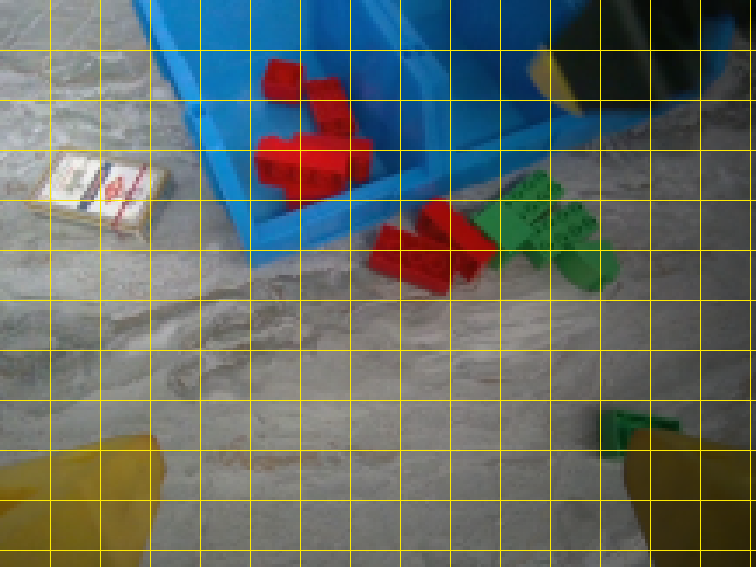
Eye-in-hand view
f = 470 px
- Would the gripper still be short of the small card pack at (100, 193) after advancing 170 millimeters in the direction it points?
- yep
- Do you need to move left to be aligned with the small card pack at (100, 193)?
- yep
